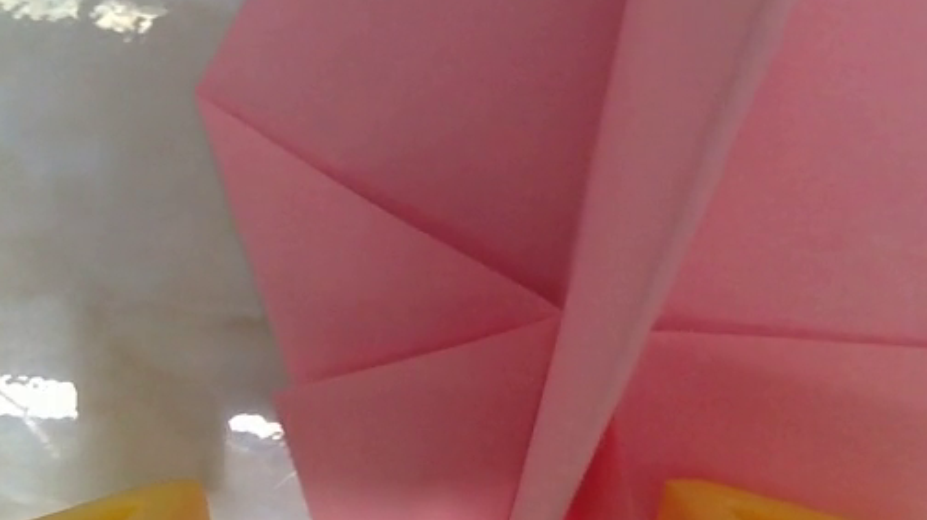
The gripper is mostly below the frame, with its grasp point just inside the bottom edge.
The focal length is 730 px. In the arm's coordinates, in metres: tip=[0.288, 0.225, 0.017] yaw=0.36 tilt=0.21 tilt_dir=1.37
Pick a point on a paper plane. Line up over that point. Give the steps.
Paper plane: pixel (468, 124)
Going straight down, the gripper lands at: (432, 496)
Error right in the image ≈ 0.005 m
Error up in the image ≈ 0.050 m
Image right, in the arm's axes = (cos(yaw), sin(yaw)) = (cos(0.36), sin(0.36)) = (0.936, 0.352)
Image up, in the arm's axes = (-sin(yaw), cos(yaw)) = (-0.352, 0.936)
Move = error right × image right + error up × image up = 0.005 × (0.936, 0.352) + 0.050 × (-0.352, 0.936) = (-0.013, 0.049) m
Goal = tip + move = (0.288, 0.225) + (-0.013, 0.049) = (0.275, 0.274) m
Length of the move = √((-0.013)² + 0.049²) = 0.051 m
Lined up already (within 0.02 m)? 0.051 ≥ 0.02, so no
